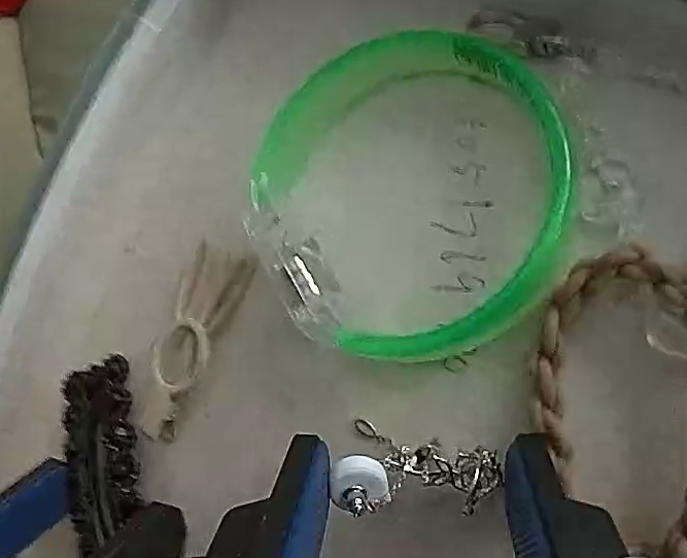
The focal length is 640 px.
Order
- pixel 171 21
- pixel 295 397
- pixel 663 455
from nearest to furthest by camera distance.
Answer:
pixel 663 455, pixel 295 397, pixel 171 21

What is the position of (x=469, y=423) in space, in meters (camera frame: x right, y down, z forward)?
(0.026, 0.030, 0.129)

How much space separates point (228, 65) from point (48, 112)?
289 millimetres

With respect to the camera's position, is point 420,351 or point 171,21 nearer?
point 420,351

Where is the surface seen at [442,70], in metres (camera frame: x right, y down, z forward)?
(0.023, -0.050, 0.145)

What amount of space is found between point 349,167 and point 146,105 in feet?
0.24

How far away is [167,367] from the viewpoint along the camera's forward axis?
0.17m

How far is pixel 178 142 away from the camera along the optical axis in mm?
185

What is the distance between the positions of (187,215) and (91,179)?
0.113 ft

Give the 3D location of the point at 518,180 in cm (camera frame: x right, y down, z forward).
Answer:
(3.8, -2.2, 13.3)

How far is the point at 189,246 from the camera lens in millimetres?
175

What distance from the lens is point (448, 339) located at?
121 mm

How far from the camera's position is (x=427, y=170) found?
5.67 inches

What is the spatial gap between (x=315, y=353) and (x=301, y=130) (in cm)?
5.4

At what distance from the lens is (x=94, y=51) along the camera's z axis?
38.8 cm

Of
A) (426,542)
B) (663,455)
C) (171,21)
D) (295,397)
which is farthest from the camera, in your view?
(171,21)

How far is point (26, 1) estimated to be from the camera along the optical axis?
0.49 m

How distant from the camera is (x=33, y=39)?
458 mm

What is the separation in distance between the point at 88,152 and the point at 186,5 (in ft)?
0.17

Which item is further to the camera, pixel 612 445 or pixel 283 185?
pixel 283 185

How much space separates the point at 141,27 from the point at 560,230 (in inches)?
5.13

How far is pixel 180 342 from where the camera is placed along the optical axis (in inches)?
6.59

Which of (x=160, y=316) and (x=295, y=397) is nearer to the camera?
(x=295, y=397)
